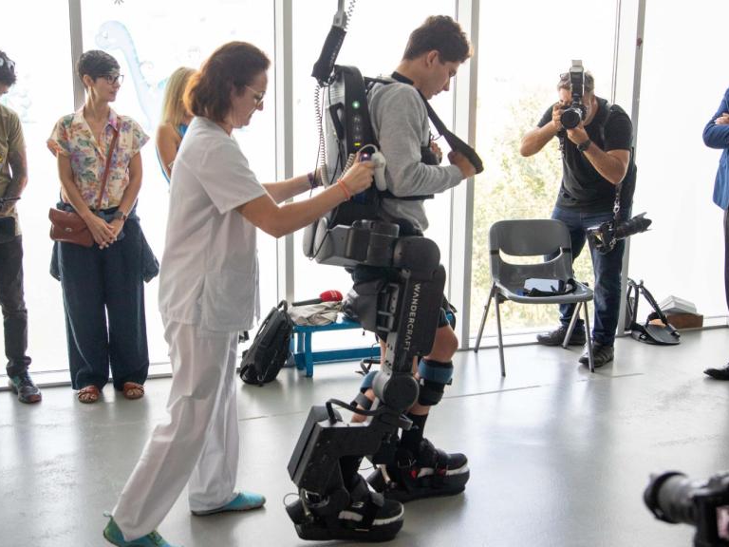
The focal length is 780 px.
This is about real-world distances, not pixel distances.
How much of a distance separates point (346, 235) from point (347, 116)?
0.35m

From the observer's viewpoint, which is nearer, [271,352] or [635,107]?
[271,352]

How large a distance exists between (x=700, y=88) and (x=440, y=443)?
11.2 ft

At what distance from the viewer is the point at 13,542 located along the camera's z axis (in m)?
2.40

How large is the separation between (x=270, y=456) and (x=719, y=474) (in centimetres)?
227

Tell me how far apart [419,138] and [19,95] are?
2476 millimetres

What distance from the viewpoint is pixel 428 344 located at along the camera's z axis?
2.30 meters

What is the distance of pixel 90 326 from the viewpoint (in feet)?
12.4

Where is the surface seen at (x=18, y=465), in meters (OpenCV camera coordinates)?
(-1.35, 0.75, 2.99)

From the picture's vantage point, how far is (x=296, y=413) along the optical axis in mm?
3672

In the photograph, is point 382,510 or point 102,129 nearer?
point 382,510

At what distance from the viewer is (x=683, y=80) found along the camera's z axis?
5.30 meters

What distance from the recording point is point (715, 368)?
435 centimetres

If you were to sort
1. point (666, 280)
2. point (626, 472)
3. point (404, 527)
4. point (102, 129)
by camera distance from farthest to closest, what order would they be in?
point (666, 280)
point (102, 129)
point (626, 472)
point (404, 527)

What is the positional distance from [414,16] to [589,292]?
185cm

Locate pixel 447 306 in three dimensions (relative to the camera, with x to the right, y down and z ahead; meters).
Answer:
(0.38, 0.15, 3.68)

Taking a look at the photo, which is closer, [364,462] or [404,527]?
[404,527]

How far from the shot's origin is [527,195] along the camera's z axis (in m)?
5.16

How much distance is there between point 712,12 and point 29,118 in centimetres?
431

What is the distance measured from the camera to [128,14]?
13.1ft

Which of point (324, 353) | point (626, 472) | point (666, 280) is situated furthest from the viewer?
point (666, 280)

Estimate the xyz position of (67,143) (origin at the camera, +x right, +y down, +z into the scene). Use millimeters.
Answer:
(-1396, -610, 3622)

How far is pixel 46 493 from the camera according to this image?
2.74 meters
